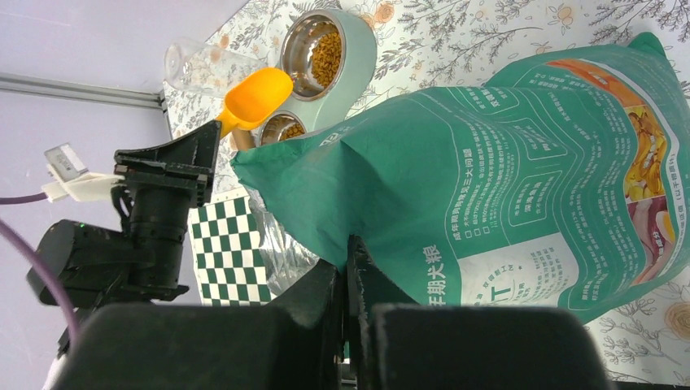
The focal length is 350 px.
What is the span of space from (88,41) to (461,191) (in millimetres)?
837

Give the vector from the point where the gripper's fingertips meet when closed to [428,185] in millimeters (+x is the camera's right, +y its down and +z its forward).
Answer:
(35, -24, 0)

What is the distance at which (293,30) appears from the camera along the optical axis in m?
0.552

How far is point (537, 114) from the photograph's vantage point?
18.6 centimetres

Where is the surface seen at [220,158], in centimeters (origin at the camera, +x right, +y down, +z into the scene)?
(-28.2, -9.1, 77.8)

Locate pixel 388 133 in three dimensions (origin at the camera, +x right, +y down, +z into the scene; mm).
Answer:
(17, -27, 147)

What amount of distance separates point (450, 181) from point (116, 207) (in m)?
0.364

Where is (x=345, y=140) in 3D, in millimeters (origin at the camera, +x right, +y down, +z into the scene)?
(-1, -23, 139)

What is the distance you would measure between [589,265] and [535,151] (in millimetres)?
70

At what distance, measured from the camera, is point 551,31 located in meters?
0.391

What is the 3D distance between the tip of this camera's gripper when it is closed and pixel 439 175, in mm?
49

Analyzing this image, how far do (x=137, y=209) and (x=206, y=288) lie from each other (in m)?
0.546

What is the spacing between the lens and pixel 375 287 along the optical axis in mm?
89

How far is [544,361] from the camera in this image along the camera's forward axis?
0.099 feet

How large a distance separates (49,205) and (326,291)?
0.909 m

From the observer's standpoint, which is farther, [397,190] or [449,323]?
[397,190]

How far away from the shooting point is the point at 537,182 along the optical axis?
170 millimetres

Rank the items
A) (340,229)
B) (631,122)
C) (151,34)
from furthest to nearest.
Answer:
(151,34) → (631,122) → (340,229)

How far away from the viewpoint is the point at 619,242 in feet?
0.635

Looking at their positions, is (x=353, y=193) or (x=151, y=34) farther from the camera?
(x=151, y=34)

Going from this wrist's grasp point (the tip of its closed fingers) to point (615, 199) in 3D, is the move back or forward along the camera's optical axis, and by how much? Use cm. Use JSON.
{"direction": "forward", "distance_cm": 4.5}

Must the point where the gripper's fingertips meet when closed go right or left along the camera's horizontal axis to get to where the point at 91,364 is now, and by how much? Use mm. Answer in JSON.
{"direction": "left", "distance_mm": 22}

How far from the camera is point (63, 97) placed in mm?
805

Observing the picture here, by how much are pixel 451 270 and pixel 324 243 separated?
0.069m

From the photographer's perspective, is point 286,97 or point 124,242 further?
point 286,97

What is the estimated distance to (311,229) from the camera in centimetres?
12.0

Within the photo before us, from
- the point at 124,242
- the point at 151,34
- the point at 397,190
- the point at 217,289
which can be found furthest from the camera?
the point at 217,289
